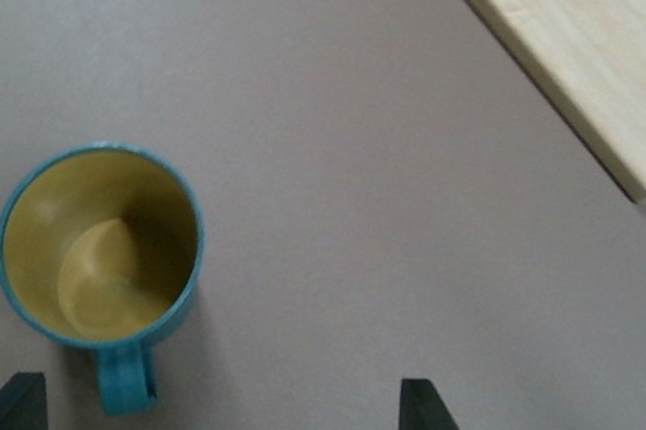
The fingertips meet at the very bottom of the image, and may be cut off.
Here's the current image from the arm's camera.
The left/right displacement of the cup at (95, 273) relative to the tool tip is 8.0 centimetres to the left.
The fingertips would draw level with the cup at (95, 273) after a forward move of 16.2 centimetres.
